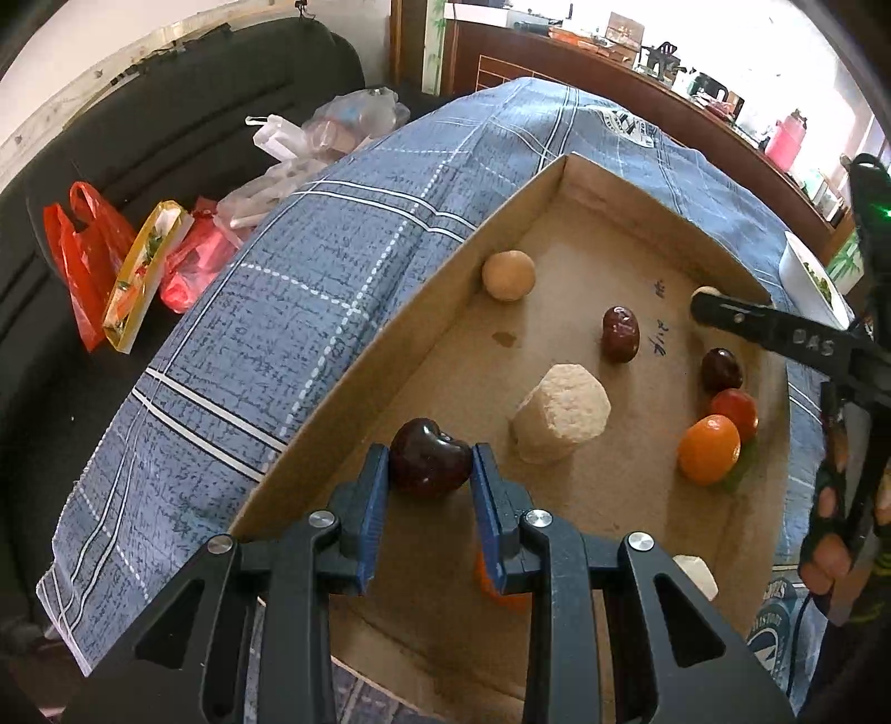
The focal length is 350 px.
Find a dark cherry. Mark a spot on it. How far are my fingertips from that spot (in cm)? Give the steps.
Where the fingertips would meet: at (427, 455), depth ≈ 13.1 cm
Dark cherry: at (430, 458), depth ≈ 11.2 cm
Forward = object depth - fingertip depth = 11.2 - 13.1 = -1.9 cm
Right of the fingertips ≈ 0.1 cm
Down from the fingertips ≈ -0.4 cm
Distance = sqrt(forward^2 + right^2 + down^2) = sqrt((-1.9)^2 + 0.1^2 + (-0.4)^2) = 1.9 cm
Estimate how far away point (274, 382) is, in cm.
12.7
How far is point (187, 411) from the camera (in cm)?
11.4
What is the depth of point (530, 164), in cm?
24.5
